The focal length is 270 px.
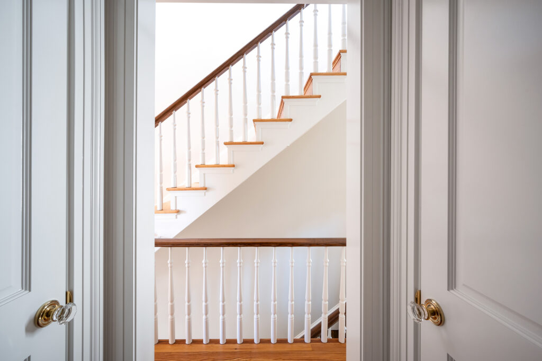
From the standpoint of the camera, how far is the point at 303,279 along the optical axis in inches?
124

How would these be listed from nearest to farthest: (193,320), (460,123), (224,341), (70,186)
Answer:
1. (460,123)
2. (70,186)
3. (224,341)
4. (193,320)

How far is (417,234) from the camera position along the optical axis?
77cm

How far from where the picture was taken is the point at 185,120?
10.7ft

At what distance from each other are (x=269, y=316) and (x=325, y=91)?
2.44m

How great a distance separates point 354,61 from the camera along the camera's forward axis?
984 millimetres

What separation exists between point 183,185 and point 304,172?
1390 mm

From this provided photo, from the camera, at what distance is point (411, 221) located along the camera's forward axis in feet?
2.56

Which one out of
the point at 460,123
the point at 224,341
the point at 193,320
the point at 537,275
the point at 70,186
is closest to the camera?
the point at 537,275

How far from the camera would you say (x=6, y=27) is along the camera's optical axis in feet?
1.82

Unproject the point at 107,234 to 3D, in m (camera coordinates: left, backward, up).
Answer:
(0.54, -0.88, -0.18)

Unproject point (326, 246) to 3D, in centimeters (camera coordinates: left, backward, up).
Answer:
(-33, -160, -39)

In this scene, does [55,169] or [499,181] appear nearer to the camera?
[499,181]

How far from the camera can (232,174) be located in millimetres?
2367

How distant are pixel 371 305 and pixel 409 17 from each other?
92cm

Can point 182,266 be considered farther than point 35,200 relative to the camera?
Yes

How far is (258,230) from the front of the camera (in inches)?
125

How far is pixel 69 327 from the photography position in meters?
0.73

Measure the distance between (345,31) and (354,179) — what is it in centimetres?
185

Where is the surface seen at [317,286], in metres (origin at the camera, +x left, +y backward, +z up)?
(-0.54, -3.11, -1.22)

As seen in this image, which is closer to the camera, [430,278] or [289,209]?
[430,278]

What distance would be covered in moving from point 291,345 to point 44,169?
5.27 feet

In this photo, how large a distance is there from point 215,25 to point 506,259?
362 centimetres
